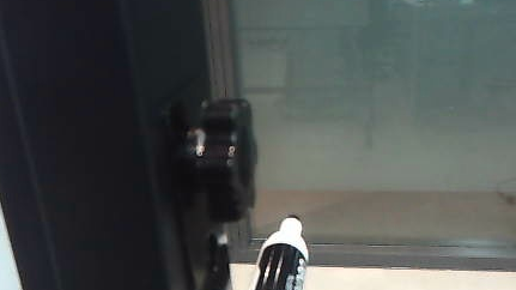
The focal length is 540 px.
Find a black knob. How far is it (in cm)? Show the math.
Location: (220, 146)
Edges: (221, 100), (221, 221)
Span in the image = 221 - 100 = 121 px
Real span ≈ 2.1 cm
Depth = focal length × real span / span in the image = 540 × 2.1 / 121 = 9.4 cm
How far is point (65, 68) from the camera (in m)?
0.07
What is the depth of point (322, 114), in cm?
169.7
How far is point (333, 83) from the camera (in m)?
1.66
